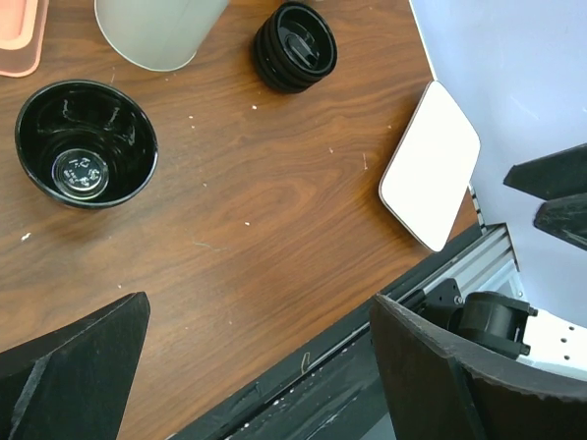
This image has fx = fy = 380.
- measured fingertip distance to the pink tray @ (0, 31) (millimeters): 338
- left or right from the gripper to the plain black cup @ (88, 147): left
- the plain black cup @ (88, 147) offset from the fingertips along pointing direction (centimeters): 20.2
